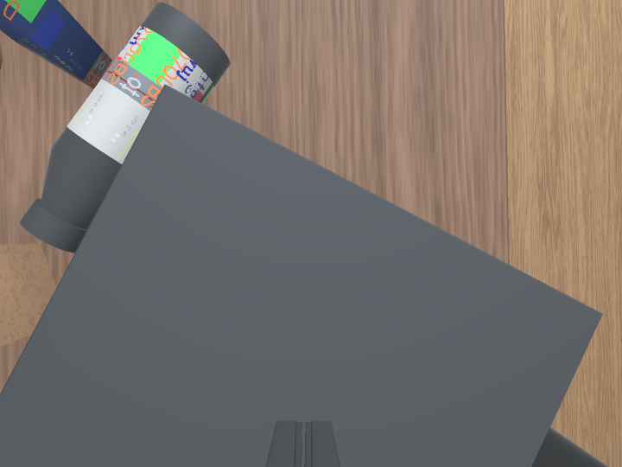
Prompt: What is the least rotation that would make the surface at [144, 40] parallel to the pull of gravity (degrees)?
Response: 65

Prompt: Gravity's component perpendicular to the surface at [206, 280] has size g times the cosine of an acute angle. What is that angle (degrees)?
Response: 0

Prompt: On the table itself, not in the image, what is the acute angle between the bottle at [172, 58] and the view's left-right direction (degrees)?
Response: 56

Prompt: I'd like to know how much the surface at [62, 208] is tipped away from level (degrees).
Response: 23

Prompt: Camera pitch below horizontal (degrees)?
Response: 85

